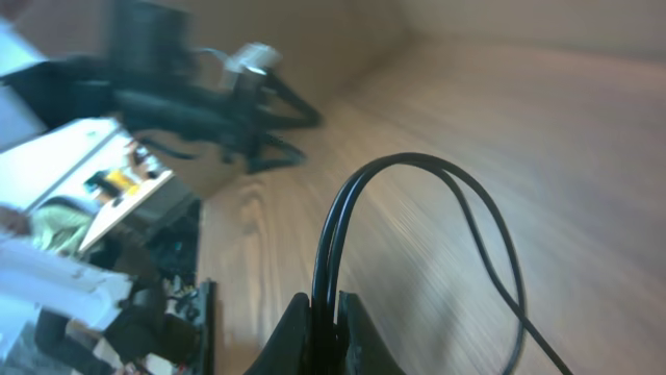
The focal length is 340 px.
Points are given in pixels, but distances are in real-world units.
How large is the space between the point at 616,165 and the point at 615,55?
0.197 meters

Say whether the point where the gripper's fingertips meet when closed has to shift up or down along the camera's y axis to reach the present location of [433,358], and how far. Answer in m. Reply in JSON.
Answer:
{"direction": "down", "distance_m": 0.140}

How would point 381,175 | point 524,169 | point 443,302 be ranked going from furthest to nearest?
1. point 381,175
2. point 524,169
3. point 443,302

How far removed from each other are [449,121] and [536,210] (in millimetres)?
242

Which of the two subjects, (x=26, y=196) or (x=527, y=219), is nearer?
(x=527, y=219)

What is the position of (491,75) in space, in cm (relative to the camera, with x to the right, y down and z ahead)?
(28.2, -19.4, 58.4)

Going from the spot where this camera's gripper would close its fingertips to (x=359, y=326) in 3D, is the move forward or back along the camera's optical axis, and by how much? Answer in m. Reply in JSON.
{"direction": "back", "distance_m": 0.024}

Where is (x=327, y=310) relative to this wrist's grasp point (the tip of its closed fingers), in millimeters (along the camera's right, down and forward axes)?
(0, 0, -1)

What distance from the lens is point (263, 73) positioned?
329 millimetres

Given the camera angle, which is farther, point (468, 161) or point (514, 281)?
point (468, 161)

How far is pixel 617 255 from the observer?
0.303 meters

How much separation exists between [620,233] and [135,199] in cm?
223.8

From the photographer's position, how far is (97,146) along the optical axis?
91.94 inches

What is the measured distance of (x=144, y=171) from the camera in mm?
2068

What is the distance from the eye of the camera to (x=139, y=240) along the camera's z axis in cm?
234.5

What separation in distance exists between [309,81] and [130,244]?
6.640ft

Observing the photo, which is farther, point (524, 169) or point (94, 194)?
point (94, 194)

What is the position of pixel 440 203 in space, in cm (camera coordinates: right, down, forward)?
(15.4, 2.3, 46.7)

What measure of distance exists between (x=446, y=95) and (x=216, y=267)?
582mm

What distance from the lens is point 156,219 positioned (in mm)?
2322

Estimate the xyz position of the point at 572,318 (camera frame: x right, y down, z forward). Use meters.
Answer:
(0.213, 0.115, 0.293)

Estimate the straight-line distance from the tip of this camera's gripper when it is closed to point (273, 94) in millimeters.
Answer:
286

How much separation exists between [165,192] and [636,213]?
2.354 m

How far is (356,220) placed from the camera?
0.550 metres

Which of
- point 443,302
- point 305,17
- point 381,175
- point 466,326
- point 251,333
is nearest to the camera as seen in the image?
point 466,326

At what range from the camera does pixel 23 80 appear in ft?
0.995

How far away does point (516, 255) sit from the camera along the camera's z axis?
358 millimetres
